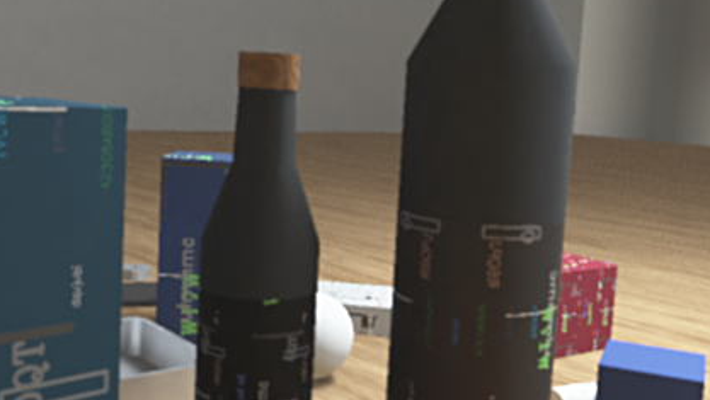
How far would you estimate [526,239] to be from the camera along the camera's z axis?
1.375 ft

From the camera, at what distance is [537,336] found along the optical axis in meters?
0.432

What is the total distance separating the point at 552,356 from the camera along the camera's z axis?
449mm

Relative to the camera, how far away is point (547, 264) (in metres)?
0.429

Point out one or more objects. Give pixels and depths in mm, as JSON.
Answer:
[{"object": "bottle", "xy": [256, 317], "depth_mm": 407}]

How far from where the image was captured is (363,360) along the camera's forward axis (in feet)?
2.281
